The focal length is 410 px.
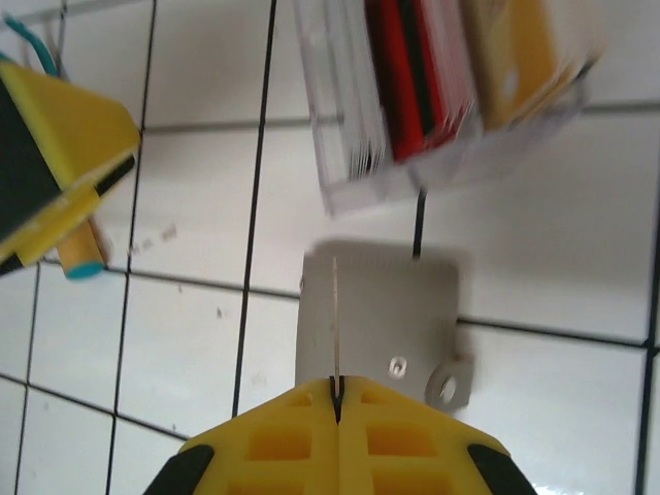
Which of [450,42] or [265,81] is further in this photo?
[265,81]

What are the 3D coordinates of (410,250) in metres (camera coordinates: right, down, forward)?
(0.041, -0.001, 0.207)

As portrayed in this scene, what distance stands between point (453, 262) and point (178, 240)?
6.85 inches

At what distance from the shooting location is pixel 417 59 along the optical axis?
154 mm

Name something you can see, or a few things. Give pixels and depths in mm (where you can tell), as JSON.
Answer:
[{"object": "tiled table", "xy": [196, 206], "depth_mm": 263}, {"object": "card holder", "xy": [382, 309], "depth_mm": 209}, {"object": "thin card", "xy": [336, 338]}]

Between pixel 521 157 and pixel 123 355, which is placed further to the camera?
pixel 123 355

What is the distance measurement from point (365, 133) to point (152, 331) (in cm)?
20.2

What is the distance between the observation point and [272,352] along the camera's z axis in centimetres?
23.6

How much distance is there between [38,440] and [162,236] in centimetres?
19.9

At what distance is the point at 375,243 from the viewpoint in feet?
0.703

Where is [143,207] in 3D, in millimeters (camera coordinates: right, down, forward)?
(-129, -31, 281)

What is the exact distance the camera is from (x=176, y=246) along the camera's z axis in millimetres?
268

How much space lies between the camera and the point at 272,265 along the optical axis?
0.238 metres

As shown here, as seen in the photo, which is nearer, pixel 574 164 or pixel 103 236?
pixel 574 164

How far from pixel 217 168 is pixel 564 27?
199 millimetres

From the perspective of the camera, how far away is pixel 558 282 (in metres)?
0.180

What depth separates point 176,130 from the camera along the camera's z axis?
27.2 centimetres

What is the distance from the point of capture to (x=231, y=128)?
0.835 feet
